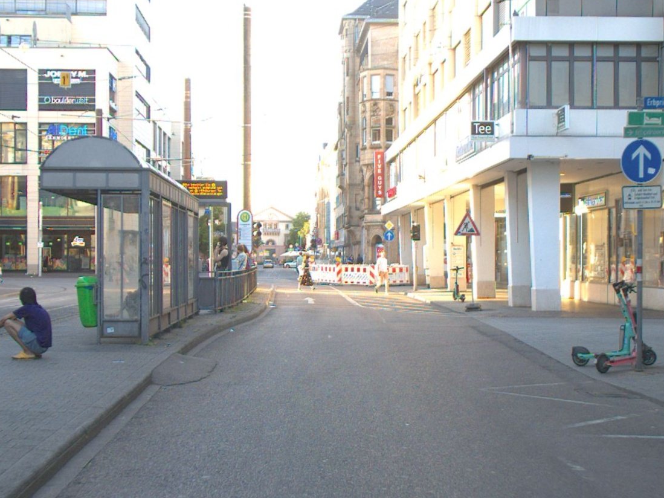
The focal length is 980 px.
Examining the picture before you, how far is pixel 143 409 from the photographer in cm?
977

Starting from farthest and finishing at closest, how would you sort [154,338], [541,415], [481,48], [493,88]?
1. [481,48]
2. [493,88]
3. [154,338]
4. [541,415]

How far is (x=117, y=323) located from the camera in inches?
585

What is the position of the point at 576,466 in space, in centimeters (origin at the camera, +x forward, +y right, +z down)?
(740, 185, 157)

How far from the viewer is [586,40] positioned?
2808cm

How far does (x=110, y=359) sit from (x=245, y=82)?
35.2 meters

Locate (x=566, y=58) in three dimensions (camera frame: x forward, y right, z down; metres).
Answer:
(28.34, 6.78, -5.25)

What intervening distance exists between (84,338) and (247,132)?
31.7 meters

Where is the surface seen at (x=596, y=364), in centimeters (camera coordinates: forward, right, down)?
(1485, 401, 167)

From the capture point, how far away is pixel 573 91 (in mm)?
28333

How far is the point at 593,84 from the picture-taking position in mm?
28176

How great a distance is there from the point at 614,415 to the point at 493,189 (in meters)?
28.3

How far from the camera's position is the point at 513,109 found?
1113 inches

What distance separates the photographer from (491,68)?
32.1 meters

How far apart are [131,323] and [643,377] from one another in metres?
7.49

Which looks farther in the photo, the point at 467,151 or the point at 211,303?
the point at 467,151

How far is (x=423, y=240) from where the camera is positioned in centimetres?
5570

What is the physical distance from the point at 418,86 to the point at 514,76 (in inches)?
1050

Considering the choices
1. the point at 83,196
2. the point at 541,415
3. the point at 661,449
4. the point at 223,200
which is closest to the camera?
the point at 661,449

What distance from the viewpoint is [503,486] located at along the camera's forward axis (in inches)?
266

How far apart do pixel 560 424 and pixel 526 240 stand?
22.9 m

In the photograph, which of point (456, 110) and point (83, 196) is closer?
point (83, 196)

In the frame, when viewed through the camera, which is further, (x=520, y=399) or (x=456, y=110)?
(x=456, y=110)
